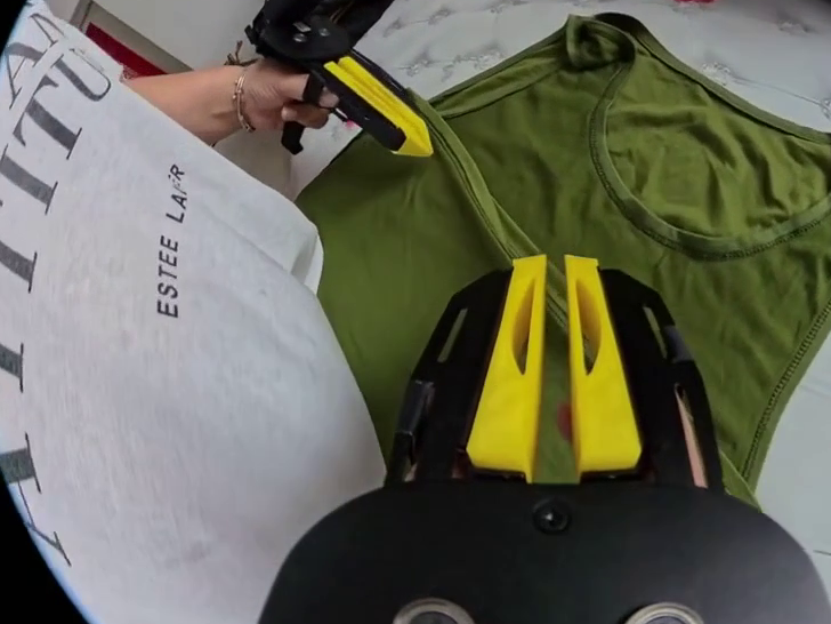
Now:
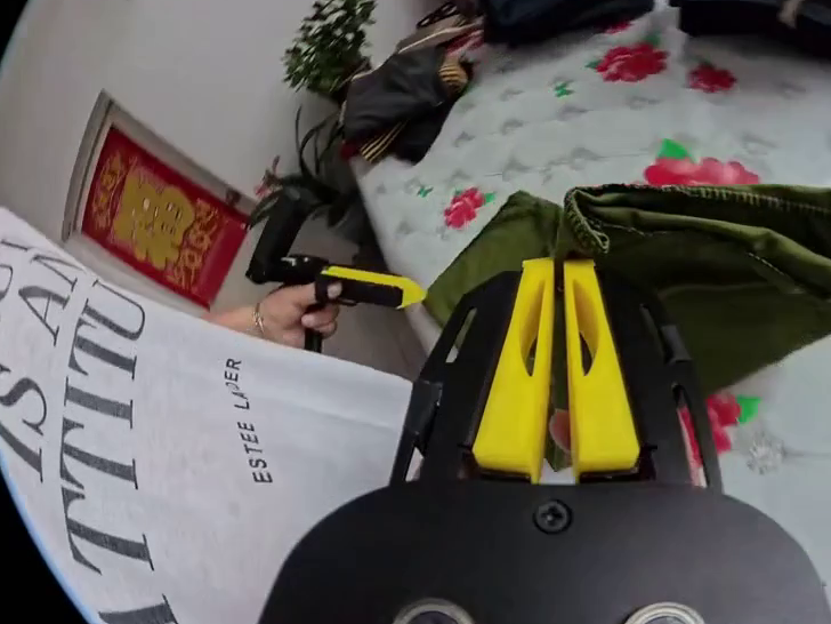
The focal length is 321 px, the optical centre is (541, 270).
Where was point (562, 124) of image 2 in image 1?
[491, 15]
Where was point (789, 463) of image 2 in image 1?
hidden
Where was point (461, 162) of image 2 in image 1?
[381, 52]
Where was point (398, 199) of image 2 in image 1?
hidden
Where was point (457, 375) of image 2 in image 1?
on the gripper
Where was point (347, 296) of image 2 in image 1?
moved
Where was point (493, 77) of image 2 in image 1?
out of view
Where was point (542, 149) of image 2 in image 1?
[458, 41]
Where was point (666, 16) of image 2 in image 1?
out of view
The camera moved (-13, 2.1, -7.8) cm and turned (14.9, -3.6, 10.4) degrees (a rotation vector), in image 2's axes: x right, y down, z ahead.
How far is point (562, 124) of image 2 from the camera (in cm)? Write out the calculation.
Match in image 1: (491, 15)
Lens distortion: too large to triangulate
Depth by eye ≈ 50.8 cm
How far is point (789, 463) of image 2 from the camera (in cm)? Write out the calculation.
Match in image 1: hidden, so can't triangulate
Depth by eye ≈ 19.6 cm
